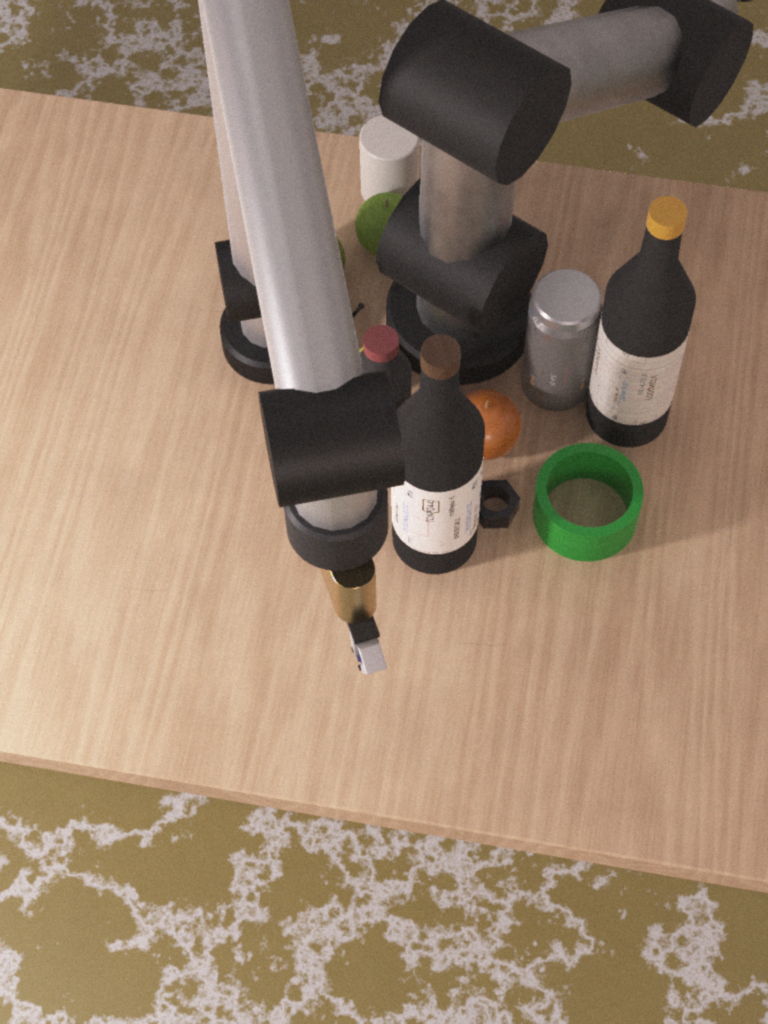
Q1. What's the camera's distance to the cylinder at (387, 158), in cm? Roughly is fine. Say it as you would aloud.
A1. One hundred seventy-three centimetres

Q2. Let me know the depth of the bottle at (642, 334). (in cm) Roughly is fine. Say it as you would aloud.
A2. One hundred fifty-two centimetres

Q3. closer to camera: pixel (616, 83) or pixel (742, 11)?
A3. Pixel (616, 83)

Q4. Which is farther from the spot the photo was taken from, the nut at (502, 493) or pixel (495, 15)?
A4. Pixel (495, 15)

